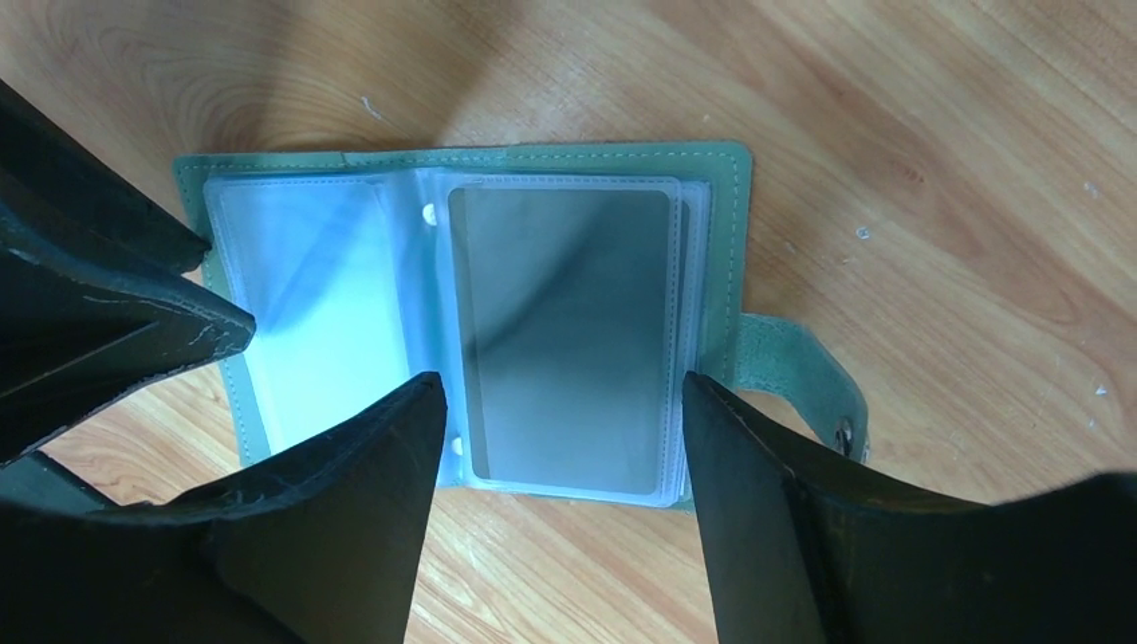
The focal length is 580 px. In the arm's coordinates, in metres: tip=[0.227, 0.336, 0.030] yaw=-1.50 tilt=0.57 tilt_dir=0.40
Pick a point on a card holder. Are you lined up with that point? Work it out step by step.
Card holder: pixel (519, 269)
Where the gripper would land: (547, 374)
Offset right in the image ≈ -0.007 m
Offset up in the image ≈ 0.029 m
Image right, in the arm's axes = (cos(yaw), sin(yaw)) = (cos(-1.50), sin(-1.50)) = (0.071, -0.997)
Image up, in the arm's axes = (-sin(yaw), cos(yaw)) = (0.997, 0.071)
Move = offset right × image right + offset up × image up = -0.007 × (0.071, -0.997) + 0.029 × (0.997, 0.071) = (0.028, 0.009) m
Goal = tip + move = (0.227, 0.336) + (0.028, 0.009) = (0.255, 0.345) m
Length of the move = √(0.028² + 0.009²) = 0.029 m
Lined up (within 0.02 m)? 0.029 ≥ 0.02, so no
